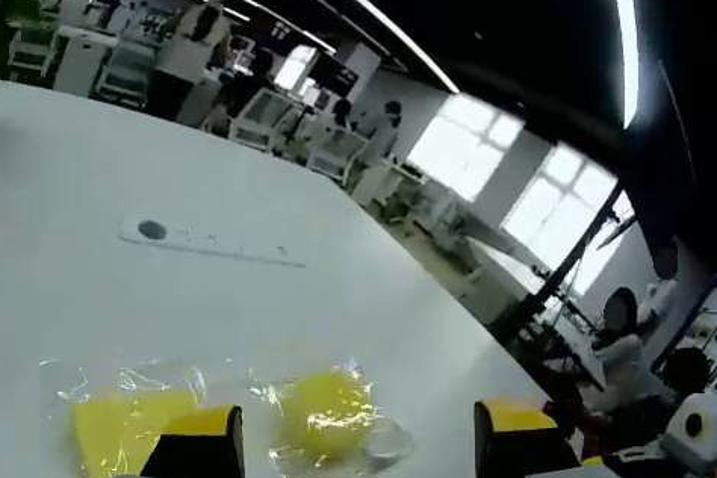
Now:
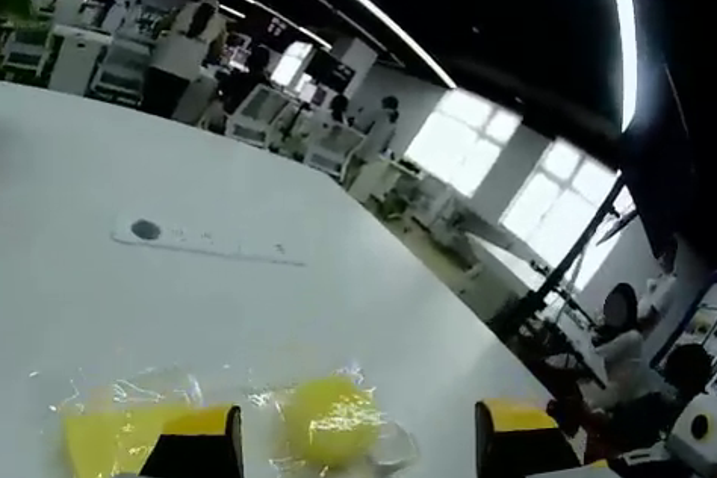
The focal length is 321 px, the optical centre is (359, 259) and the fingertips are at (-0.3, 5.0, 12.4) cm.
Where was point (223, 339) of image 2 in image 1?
[225, 335]
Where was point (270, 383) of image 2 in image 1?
[271, 378]
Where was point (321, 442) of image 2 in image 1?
[318, 433]
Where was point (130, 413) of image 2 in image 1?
[138, 401]
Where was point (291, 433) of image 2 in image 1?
[289, 424]
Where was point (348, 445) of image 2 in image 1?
[344, 437]
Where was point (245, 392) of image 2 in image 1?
[247, 385]
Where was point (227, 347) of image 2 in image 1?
[228, 344]
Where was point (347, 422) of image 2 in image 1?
[344, 416]
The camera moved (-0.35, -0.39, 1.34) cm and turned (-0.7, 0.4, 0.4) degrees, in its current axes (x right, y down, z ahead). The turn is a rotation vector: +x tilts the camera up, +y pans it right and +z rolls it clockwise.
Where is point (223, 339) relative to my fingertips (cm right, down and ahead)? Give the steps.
Same point in image 1: (225, 335)
Lens distortion: small
With the camera's turn undone = (225, 335) rotated by (0.7, -0.4, -0.4) degrees = (223, 332)
Parallax in y = 332 - 339 = -7 px, too small to triangulate
Depth by eye ≈ 28.7 cm
Right of the camera ≈ -13.3 cm
Down from the camera ≈ 7.8 cm
From the fingertips = (right, down, depth) - fingertips = (-13.3, 7.8, 28.7) - (-0.3, 5.0, 12.4) = (-13.0, 2.8, 16.3) cm
Between the fingers? no
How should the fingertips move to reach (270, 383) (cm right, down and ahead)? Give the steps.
Same point in image 1: (271, 378)
Lens distortion: small
With the camera's turn undone = (271, 378) rotated by (0.7, -0.4, -0.4) degrees = (270, 374)
Parallax in y = 374 - 383 = -9 px, too small to triangulate
Depth by eye ≈ 27.6 cm
Right of the camera ≈ -8.3 cm
Down from the camera ≈ 11.6 cm
From the fingertips = (right, down, depth) - fingertips = (-8.3, 11.6, 27.6) - (-0.3, 5.0, 12.4) = (-8.0, 6.6, 15.2) cm
Between the fingers? no
